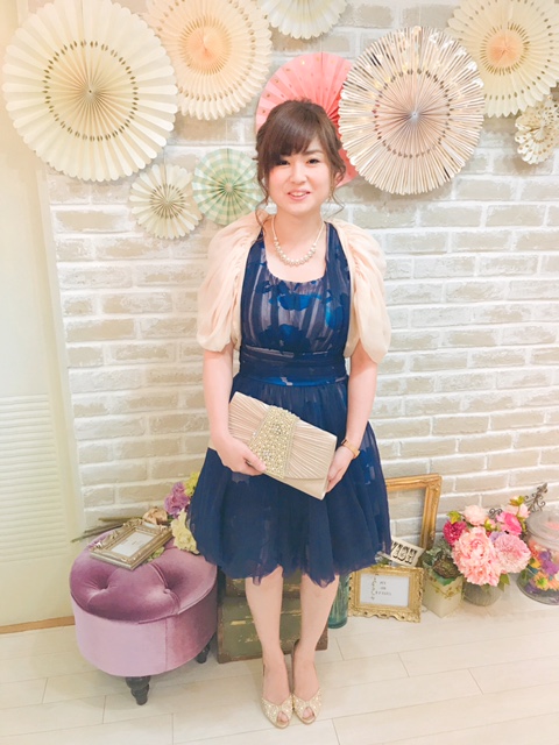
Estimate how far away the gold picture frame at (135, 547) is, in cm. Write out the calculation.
Endpoints: (90, 554), (170, 530)
Physical size: about 25.3 cm
Apparent size = sqrt((170 - 90)^2 + (554 - 530)^2) = 84 px
Focal length: about 600 px
Depth = focal length * physical size / apparent size = 600 * 25.3 / 84 = 180.7 cm
